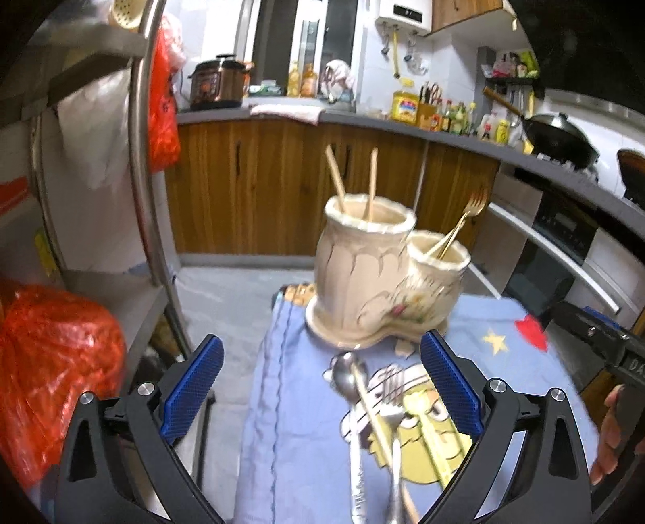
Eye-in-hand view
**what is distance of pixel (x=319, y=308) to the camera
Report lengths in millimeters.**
278 millimeters

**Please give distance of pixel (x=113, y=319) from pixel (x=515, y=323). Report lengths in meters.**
0.637 meters

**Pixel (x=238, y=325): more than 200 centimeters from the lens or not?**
No

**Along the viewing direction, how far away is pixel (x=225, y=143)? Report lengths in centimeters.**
89.8 centimeters

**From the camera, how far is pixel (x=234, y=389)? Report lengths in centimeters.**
70.1 centimeters

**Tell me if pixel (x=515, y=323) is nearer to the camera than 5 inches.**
No

